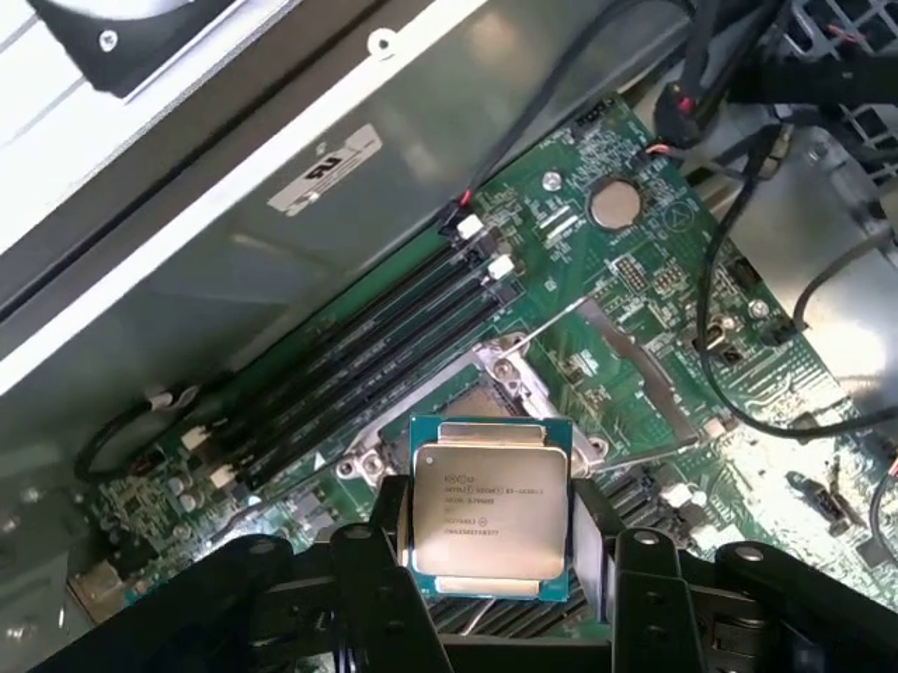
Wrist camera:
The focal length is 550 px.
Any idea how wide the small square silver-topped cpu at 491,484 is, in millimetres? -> About 38 millimetres.
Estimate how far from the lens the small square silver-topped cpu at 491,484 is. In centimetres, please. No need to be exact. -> Somewhere near 14 centimetres.
